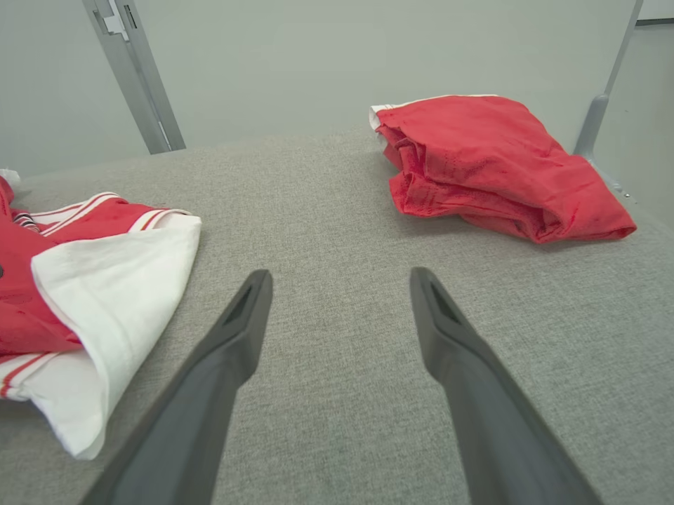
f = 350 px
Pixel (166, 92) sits 605 millimetres from the camera.
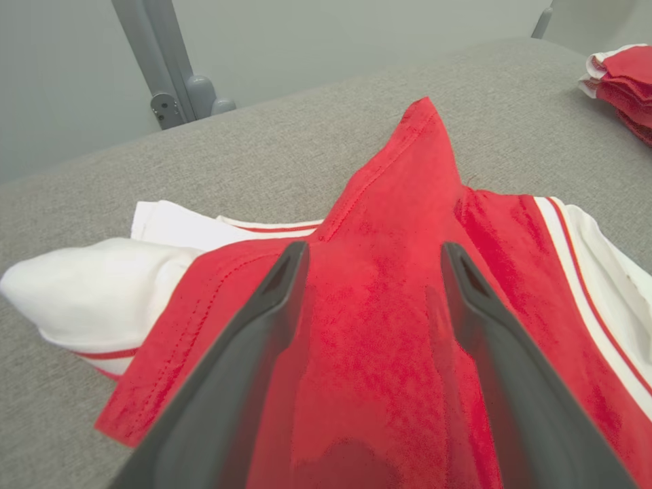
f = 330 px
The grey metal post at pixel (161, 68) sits 489 millimetres from the camera.
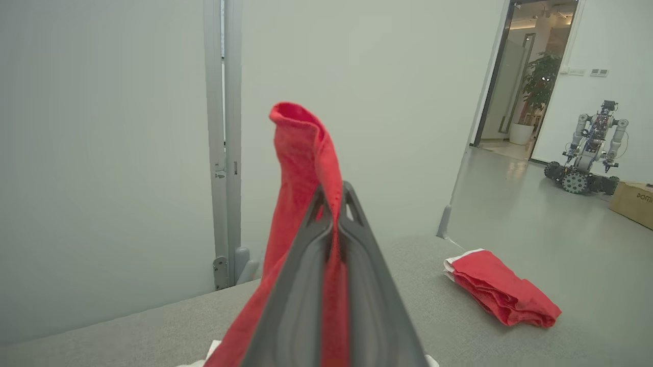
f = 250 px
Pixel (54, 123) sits 372 millimetres from the camera.
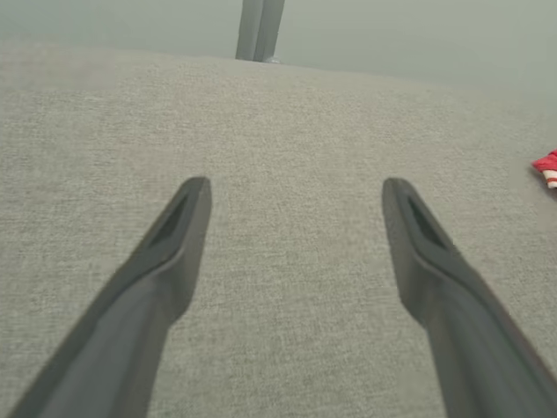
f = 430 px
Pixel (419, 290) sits 87 millimetres from the camera.
